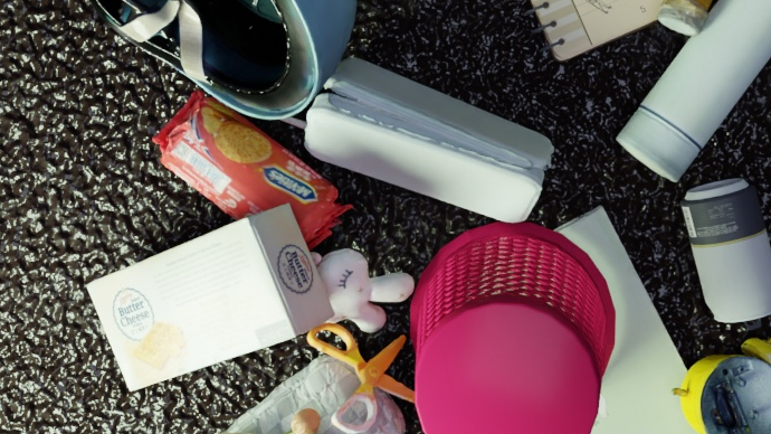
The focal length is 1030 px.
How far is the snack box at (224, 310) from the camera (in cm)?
87.1
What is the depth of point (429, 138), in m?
0.83
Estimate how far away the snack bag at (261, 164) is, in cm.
90.4
